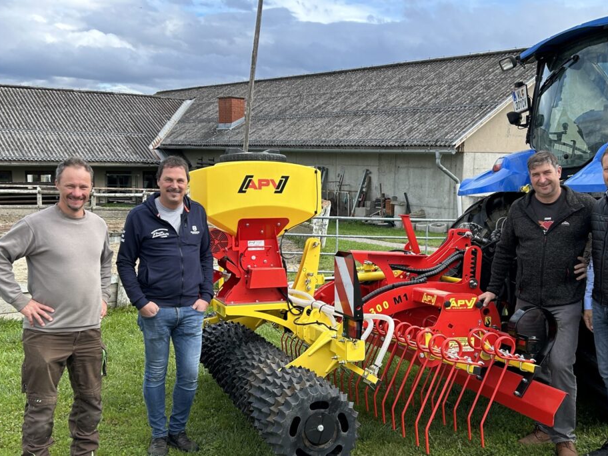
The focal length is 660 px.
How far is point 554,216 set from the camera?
3860 millimetres

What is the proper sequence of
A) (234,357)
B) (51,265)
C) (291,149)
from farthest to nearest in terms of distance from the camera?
(291,149) → (234,357) → (51,265)

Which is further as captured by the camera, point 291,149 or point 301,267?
point 291,149

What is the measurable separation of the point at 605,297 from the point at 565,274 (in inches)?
11.1

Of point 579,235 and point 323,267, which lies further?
point 323,267

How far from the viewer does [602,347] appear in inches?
148

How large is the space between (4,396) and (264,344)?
6.46ft

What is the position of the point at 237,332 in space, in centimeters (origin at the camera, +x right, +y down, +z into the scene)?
(-45, 70, 449)

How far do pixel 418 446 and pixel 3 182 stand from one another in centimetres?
2568

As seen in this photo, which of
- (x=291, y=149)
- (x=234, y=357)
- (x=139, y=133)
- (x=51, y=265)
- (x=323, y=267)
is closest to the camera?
(x=51, y=265)

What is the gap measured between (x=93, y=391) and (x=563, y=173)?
369 centimetres

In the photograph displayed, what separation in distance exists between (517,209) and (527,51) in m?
2.16

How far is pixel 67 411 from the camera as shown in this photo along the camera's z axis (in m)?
4.52

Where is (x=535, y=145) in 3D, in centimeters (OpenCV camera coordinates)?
(196, -70, 554)

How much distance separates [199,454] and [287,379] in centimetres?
82

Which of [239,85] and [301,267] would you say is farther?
[239,85]

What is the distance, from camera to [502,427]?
14.2ft

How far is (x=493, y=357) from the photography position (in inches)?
152

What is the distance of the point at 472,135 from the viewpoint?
18117mm

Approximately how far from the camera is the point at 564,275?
385 cm

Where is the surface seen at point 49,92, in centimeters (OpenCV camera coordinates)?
(-1181, -629, 3121)

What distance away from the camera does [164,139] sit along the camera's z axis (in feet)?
99.1

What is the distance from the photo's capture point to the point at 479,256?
4.41m
